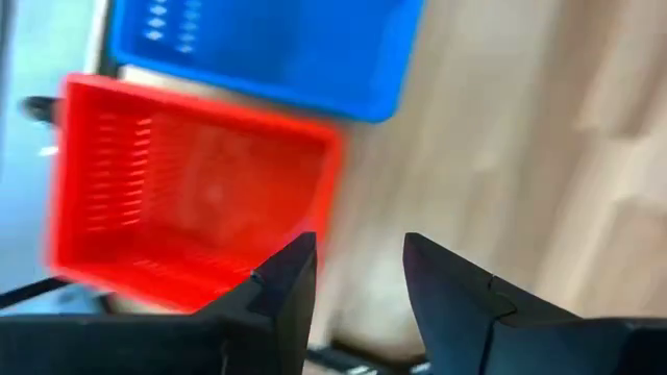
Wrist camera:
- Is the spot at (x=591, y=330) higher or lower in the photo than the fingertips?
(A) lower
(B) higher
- A
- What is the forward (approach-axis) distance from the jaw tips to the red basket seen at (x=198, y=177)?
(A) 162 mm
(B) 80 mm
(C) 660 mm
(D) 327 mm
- A
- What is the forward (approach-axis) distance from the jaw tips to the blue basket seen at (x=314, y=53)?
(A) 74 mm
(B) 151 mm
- B
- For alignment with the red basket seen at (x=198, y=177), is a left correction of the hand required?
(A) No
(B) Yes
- B
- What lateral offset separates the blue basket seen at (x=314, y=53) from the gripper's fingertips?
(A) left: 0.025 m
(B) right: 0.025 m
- A
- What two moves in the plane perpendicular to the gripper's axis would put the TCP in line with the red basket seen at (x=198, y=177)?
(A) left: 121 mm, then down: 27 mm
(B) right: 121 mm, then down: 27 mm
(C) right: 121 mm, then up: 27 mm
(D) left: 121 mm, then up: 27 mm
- A
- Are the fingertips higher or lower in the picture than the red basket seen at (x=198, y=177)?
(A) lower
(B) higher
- A
